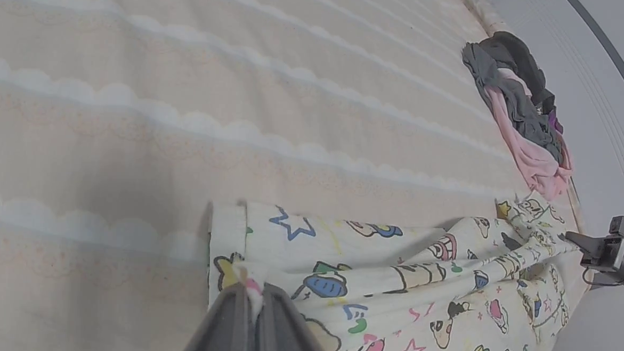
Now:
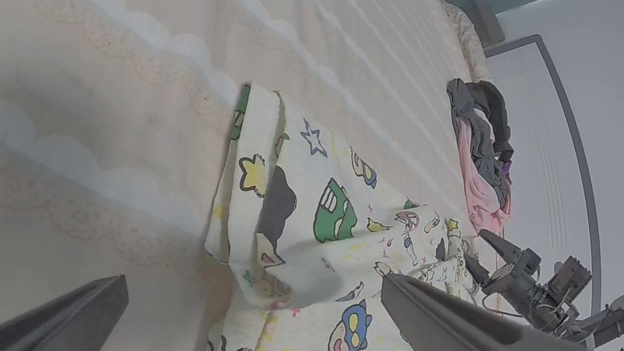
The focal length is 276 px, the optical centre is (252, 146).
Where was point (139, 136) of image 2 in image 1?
[112, 344]
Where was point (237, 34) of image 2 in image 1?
[183, 175]
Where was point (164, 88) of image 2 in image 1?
[119, 287]
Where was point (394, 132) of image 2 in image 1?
[415, 164]
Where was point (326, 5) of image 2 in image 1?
[290, 59]
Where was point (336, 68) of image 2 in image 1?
[321, 137]
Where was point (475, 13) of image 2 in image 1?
out of view
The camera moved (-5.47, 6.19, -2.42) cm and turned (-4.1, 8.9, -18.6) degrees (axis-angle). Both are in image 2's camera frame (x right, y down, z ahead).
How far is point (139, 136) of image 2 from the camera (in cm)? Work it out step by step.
In image 1: (112, 344)
Lens distortion: too large to triangulate
Depth by eye: about 11.9 cm
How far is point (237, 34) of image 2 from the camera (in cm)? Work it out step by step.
In image 1: (183, 175)
Lens distortion: small
With the camera's turn undone = (183, 175) rotated by (4.1, -8.9, 18.6) degrees = (133, 125)
Disparity in x = 133 - 237 = -104 px
Pixels from centre = 133 - 252 = -119 px
Depth = (focal length * move right - pixels from centre * move ahead) / disparity = (276 * (-5.47) - (-119) * (-2.42)) / (-104) = (-1509.72 - 287.98) / (-104) = -1797.7 / (-104) = 17.3 cm
